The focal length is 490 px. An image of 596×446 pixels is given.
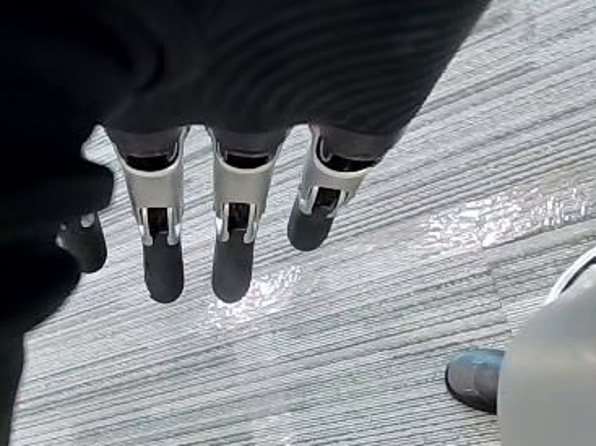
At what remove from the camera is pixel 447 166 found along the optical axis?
590 millimetres

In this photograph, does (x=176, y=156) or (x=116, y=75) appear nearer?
(x=116, y=75)

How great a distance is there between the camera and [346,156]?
119mm

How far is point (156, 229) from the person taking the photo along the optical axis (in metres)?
0.146

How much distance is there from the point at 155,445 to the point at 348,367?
27.2cm

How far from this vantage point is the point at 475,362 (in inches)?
19.68

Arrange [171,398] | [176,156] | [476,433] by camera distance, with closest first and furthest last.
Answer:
[176,156] → [476,433] → [171,398]

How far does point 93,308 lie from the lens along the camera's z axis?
66.3cm

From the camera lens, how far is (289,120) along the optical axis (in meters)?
0.079

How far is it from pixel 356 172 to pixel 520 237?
47.2cm

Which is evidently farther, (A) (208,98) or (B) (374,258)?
(B) (374,258)

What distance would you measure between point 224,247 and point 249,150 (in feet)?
0.176

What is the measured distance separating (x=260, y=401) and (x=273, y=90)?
551 mm

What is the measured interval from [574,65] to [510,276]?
0.225 metres

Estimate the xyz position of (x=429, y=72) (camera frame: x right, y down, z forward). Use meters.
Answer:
(0.018, -0.021, 0.079)

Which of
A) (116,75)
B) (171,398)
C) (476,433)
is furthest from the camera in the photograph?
(171,398)

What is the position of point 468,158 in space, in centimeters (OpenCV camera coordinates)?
(17.7, -6.6, 58.9)

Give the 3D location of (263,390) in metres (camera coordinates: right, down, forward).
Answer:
(-0.038, 0.198, 0.571)

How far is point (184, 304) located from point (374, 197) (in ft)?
0.876

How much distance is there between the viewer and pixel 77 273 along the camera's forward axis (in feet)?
0.184

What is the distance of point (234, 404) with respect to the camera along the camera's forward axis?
0.575 metres

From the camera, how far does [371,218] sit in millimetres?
594

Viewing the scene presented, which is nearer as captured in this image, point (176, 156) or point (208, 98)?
point (208, 98)
